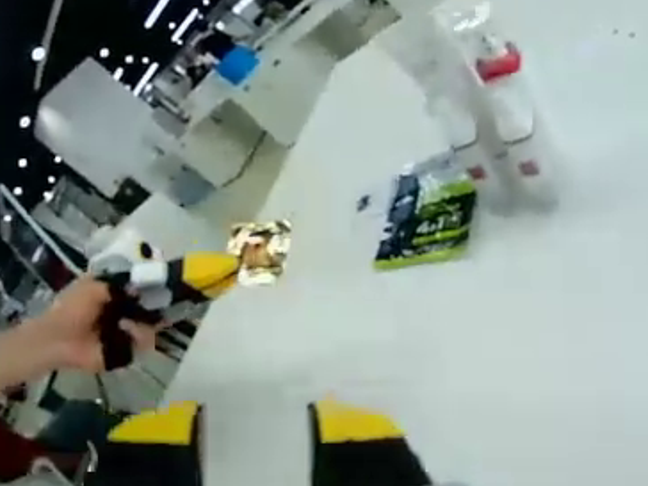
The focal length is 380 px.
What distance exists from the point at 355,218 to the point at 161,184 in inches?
169.31

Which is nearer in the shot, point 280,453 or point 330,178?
point 280,453

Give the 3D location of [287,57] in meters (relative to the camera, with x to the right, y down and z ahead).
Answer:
(-0.220, -1.331, 2.445)

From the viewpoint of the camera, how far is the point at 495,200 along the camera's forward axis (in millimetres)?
314

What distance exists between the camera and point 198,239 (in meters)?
2.098

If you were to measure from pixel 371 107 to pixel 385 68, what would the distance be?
157 mm

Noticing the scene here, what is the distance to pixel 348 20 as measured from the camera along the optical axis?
3.052 metres

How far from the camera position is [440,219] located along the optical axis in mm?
367

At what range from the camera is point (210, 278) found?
0.299 m

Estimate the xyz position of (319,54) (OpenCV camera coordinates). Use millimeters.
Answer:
(12, -1426, 2582)

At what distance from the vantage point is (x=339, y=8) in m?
2.121

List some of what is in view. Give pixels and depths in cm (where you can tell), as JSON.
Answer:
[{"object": "white table", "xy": [611, 351]}, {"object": "thin gold foil packet", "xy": [259, 248], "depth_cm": 30.5}, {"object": "red cap", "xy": [495, 61], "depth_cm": 23.1}]

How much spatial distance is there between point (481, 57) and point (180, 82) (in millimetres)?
5231

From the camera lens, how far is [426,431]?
24.1cm

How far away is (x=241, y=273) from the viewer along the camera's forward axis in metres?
0.302

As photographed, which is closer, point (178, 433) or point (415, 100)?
point (178, 433)

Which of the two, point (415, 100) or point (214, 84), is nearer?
point (415, 100)

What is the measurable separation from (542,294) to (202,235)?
81.79 inches
